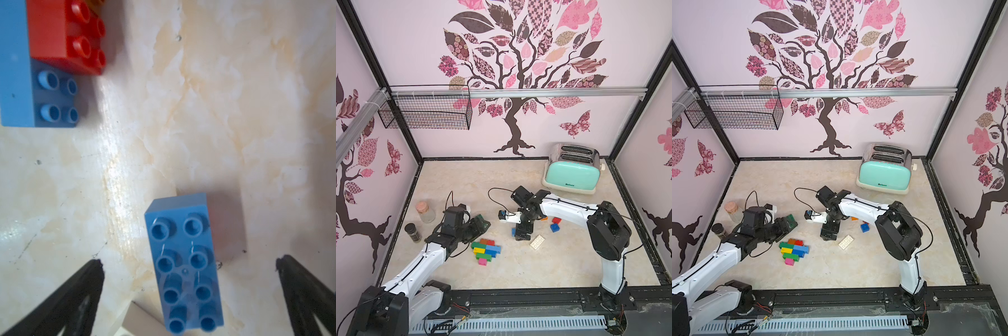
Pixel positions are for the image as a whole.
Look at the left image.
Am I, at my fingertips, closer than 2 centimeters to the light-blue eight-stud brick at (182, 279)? yes
